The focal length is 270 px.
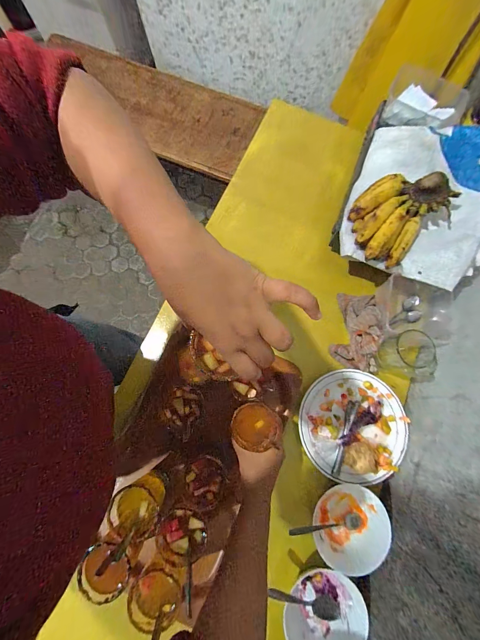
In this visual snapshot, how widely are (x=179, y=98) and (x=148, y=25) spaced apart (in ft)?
0.988

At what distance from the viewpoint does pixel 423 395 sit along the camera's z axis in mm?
573

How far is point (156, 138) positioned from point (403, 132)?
3.043ft

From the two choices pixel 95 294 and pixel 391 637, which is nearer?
pixel 391 637

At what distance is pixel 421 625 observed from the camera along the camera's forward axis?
1.251ft

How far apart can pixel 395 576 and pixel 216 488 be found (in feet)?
1.096

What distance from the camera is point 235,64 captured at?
1.091 m

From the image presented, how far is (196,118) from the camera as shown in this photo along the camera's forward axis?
3.593ft

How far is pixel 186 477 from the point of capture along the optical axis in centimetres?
45.5

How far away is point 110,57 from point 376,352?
1.494 meters

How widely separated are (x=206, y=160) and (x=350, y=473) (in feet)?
3.657

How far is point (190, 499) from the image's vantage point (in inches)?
17.30

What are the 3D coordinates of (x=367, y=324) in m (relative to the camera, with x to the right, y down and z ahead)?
(0.276, 0.010, 0.578)

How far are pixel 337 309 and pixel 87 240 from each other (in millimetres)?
1446

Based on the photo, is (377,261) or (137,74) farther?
(137,74)

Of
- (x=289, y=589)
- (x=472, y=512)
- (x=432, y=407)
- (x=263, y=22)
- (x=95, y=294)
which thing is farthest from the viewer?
(x=95, y=294)

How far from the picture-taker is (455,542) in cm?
38.1

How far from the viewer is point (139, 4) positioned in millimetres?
1019

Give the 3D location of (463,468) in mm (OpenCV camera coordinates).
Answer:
(347, 230, 415)

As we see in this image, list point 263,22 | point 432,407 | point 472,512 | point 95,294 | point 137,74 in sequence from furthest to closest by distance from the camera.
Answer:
point 95,294
point 137,74
point 263,22
point 432,407
point 472,512

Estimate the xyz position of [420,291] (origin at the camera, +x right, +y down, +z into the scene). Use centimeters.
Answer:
(42.8, -6.9, 63.5)

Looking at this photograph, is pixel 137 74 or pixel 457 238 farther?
pixel 137 74

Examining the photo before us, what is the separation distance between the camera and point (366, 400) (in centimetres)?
57.4
